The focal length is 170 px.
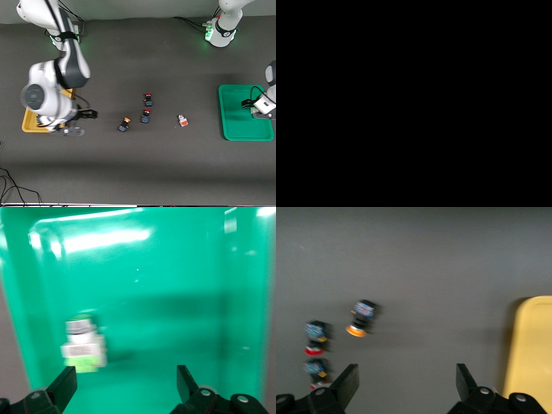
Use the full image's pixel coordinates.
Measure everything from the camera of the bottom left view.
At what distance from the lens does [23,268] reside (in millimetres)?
189

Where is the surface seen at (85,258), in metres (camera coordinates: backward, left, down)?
(-0.195, 0.059, -0.058)

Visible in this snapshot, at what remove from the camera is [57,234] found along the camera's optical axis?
0.190m

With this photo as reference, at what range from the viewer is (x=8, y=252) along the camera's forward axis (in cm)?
17.5

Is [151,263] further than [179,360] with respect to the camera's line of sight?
No

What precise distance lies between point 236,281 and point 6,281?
243 millimetres

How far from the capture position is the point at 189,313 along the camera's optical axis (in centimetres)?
20.5

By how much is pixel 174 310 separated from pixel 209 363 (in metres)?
0.084

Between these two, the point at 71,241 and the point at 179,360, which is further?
the point at 179,360

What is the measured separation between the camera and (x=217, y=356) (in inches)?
8.52

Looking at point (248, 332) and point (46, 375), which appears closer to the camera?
point (248, 332)

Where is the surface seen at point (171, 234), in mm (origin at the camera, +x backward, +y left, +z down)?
(-186, -36, -82)

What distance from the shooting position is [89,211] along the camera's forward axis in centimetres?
17.9

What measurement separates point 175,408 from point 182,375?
1.88 inches

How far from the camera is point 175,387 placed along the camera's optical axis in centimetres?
23.0

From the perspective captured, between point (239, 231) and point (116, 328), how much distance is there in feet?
0.552

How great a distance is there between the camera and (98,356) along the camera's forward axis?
19.5cm
